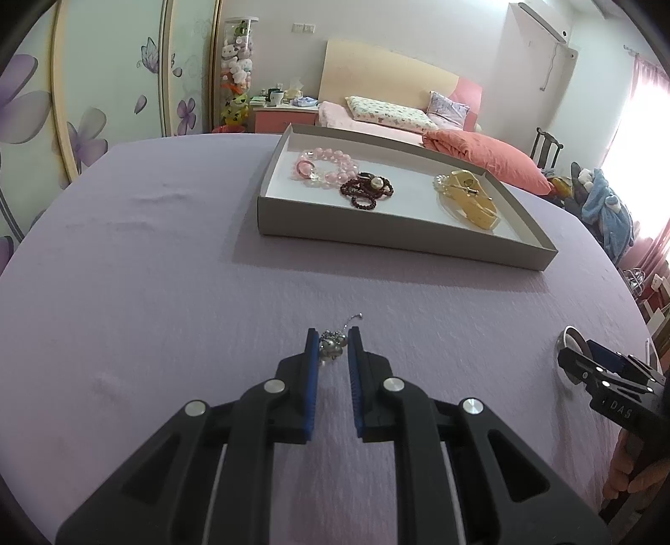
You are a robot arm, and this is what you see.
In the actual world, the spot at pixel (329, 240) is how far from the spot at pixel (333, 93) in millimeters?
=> Best guess: 2086 mm.
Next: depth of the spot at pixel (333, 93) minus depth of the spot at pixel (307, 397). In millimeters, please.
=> 1667 mm behind.
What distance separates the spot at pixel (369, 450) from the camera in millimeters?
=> That's 110 mm.
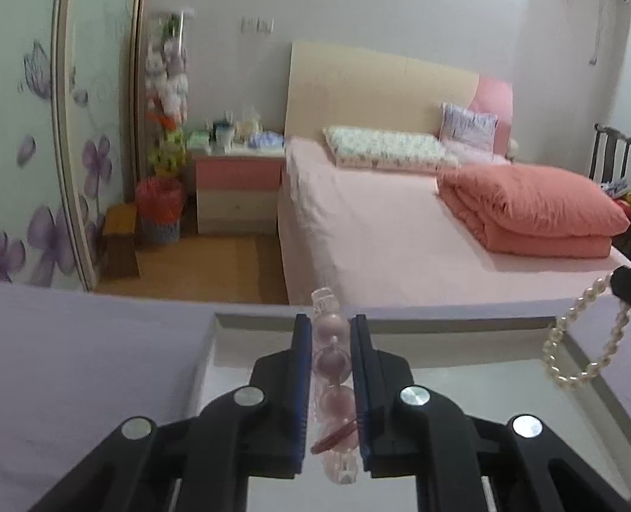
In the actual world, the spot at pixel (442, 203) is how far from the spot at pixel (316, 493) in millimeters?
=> Best guess: 1454 mm.
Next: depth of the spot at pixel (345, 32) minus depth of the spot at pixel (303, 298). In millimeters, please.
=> 631 mm behind.
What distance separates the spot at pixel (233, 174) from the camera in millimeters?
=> That's 1805 mm.
